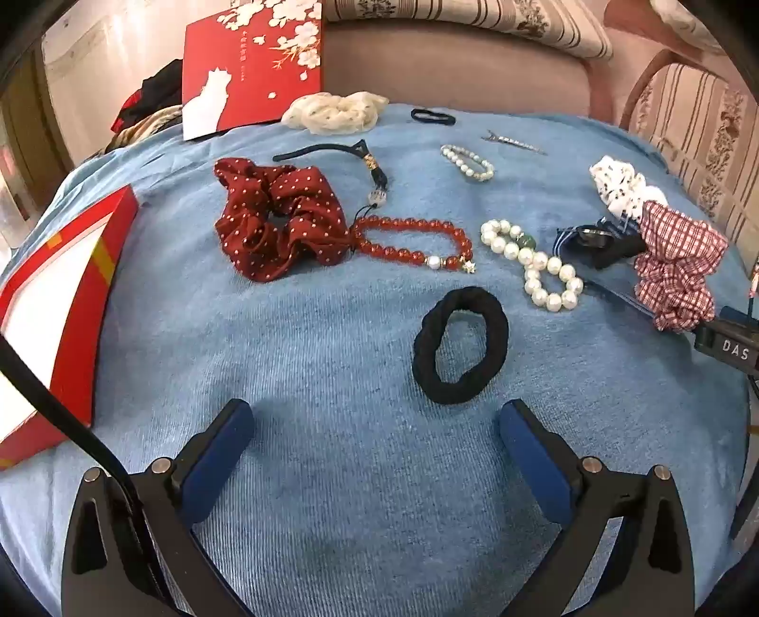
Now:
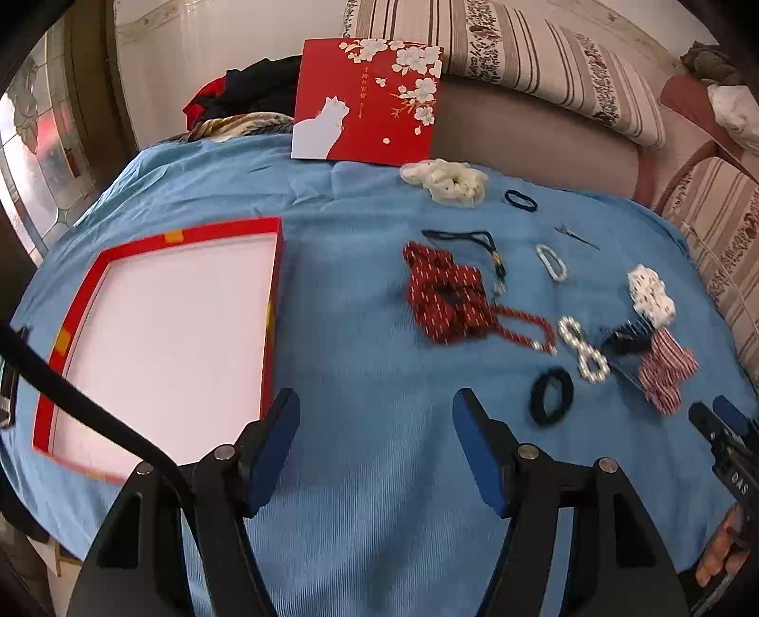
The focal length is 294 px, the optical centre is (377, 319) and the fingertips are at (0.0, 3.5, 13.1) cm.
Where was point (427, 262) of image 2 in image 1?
[237, 175]
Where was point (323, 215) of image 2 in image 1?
[182, 177]
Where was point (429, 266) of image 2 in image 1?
[239, 178]
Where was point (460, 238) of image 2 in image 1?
[317, 149]
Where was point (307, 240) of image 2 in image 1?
[161, 207]
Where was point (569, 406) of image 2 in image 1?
[502, 358]
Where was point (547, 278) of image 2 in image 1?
[460, 180]
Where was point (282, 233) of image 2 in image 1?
[138, 206]
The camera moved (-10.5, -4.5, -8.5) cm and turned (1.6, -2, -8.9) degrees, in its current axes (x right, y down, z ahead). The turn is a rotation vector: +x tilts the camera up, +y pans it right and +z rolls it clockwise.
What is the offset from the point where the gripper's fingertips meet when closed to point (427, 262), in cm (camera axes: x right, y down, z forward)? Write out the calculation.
In image 1: (237, 175)
Lens distortion: too large to triangulate
Estimated depth ~ 23.8 cm
Right of the camera ~ 4.1 cm
Down from the camera ~ -4.8 cm
Offset = (right, down, depth) - fingertips = (4.1, -4.8, 23.8) - (0.0, 3.5, 13.1) = (4.1, -8.3, 10.7) cm
Between the fingers? no
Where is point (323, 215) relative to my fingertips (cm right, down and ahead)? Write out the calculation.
In image 1: (182, 177)
Lens distortion: too large to triangulate
Estimated depth ~ 32.7 cm
Right of the camera ~ -6.4 cm
Down from the camera ~ -12.2 cm
Offset = (right, down, depth) - fingertips = (-6.4, -12.2, 32.7) - (0.0, 3.5, 13.1) = (-6.4, -15.7, 19.6) cm
Between the fingers? no
